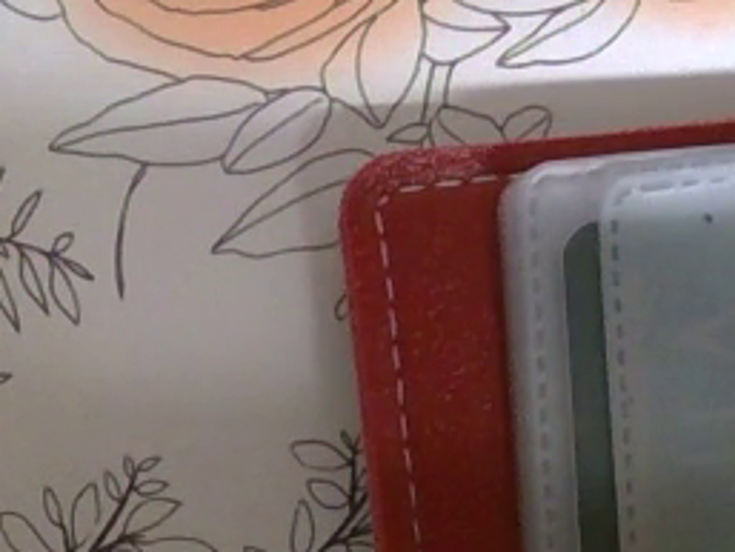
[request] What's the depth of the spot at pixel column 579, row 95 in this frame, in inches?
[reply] 4.1 in from the camera.
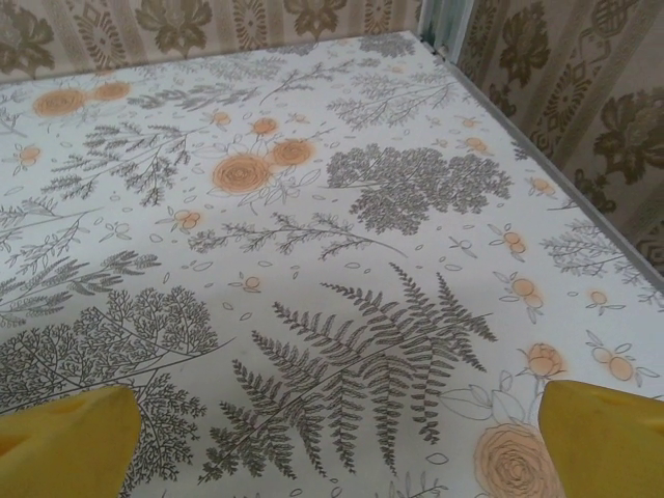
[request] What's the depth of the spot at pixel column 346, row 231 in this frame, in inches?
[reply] 10.1 in from the camera.
